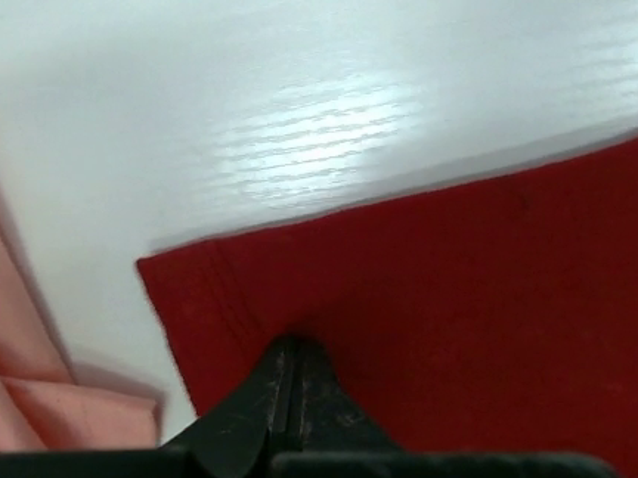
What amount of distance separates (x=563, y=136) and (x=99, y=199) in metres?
0.111

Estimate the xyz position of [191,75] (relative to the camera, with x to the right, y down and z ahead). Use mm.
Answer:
(-29, -37, 136)

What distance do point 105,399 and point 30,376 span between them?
0.021 m

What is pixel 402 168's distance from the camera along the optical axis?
131 mm

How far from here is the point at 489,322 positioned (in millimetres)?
131

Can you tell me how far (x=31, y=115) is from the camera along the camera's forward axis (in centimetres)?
14.7

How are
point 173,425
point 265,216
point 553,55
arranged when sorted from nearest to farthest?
point 553,55 → point 265,216 → point 173,425

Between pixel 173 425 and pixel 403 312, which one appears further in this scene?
pixel 173 425

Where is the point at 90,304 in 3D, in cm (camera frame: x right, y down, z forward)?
(-6.3, 1.8, 15.8)

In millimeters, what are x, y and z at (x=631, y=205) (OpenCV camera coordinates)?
(65, -7, 119)

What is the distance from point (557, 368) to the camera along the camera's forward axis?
0.130 m

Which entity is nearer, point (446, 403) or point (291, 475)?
point (291, 475)

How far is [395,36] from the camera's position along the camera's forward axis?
0.125 meters

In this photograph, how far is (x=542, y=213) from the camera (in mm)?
124

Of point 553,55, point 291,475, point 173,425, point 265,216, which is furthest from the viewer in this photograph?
point 173,425

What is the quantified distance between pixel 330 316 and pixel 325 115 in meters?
0.047

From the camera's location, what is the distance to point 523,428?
0.134 metres

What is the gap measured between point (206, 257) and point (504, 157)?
0.074 m

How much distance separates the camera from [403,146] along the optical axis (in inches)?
5.11

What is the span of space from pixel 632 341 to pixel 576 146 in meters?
0.045

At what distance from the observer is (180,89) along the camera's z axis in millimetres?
138

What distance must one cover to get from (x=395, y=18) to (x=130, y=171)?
0.238 ft

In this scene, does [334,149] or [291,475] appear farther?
[334,149]
